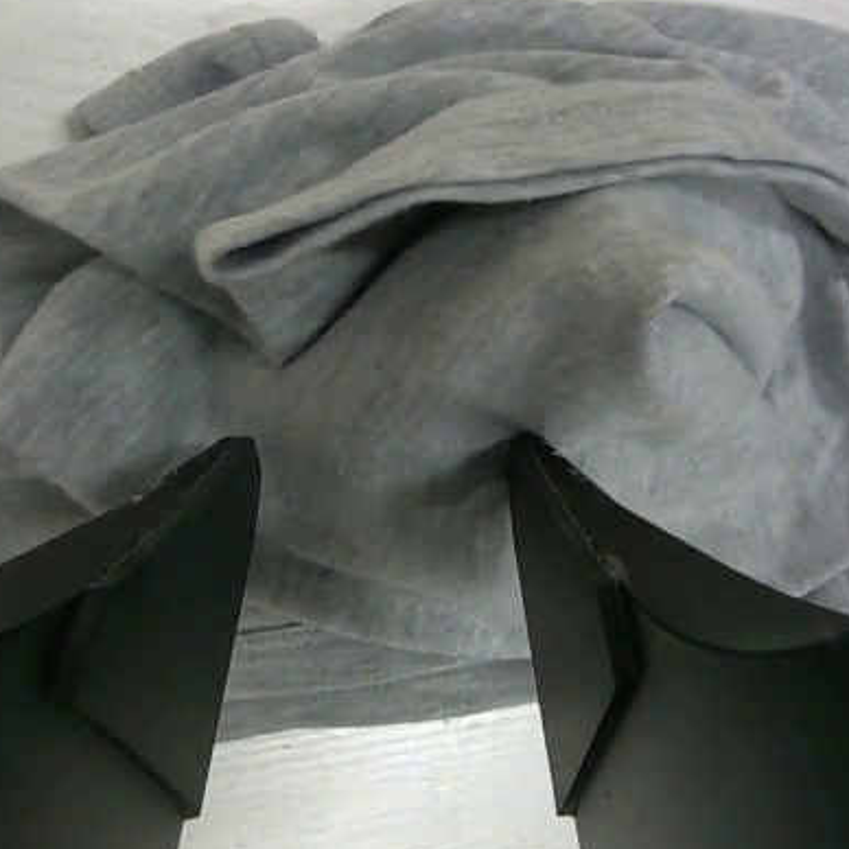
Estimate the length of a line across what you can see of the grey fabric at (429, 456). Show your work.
Physical size ≈ 14.6 cm
Edges: (386, 17), (454, 711)
Apparent size = √((454 - 386)² + (711 - 17)²) = 697 px
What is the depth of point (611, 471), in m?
0.16
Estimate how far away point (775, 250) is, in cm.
17.4
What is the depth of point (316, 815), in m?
0.20
